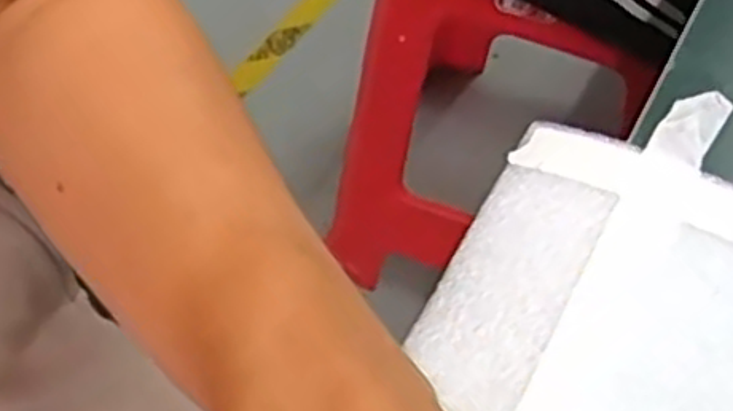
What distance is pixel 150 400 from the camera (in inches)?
16.44

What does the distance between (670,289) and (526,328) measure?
46 millimetres

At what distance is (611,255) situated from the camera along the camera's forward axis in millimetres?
298

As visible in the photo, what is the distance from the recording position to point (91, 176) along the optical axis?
0.29 metres

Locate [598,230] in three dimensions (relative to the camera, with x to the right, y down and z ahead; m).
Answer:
(0.072, 0.008, 0.305)

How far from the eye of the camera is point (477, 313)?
0.29 meters

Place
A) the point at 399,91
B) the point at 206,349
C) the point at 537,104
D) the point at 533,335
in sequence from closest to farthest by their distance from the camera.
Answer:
the point at 206,349, the point at 533,335, the point at 399,91, the point at 537,104

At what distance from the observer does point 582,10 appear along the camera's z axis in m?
0.80

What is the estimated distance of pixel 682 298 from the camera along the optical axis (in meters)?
0.29

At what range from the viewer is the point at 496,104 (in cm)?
146.5

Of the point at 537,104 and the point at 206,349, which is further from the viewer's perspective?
the point at 537,104

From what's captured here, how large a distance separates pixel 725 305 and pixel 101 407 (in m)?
0.24

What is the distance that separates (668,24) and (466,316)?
1.745 ft

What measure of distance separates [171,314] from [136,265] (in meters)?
0.02

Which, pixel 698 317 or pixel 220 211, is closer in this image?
pixel 220 211

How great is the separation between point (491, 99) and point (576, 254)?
1.19 metres

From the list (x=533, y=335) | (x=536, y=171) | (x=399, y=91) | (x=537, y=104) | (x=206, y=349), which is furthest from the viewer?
(x=537, y=104)

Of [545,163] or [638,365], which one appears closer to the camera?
[638,365]

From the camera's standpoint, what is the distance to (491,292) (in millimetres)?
293

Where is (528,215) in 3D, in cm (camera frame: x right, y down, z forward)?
(5.1, 0.3, 31.2)

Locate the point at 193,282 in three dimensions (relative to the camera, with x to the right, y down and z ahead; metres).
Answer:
(-0.040, 0.018, 0.237)

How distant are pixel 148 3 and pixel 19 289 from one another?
0.14 m

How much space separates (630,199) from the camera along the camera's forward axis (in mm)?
314
